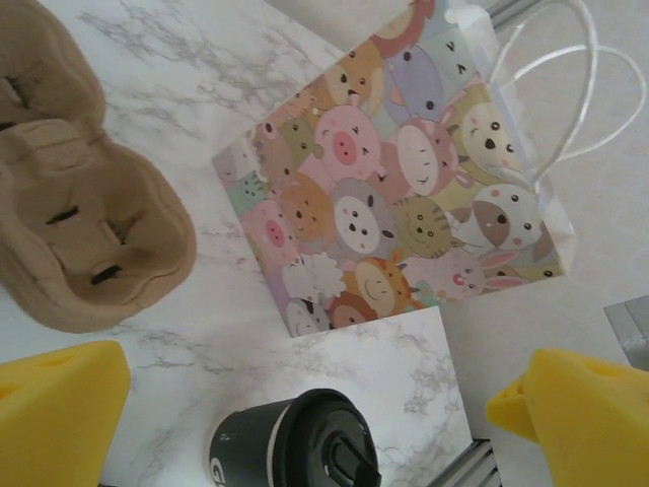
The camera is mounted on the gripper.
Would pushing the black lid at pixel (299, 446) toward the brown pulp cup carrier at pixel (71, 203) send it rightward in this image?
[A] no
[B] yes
[A]
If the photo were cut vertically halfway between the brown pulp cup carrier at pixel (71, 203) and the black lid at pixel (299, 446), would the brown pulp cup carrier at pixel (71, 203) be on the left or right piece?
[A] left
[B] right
[A]
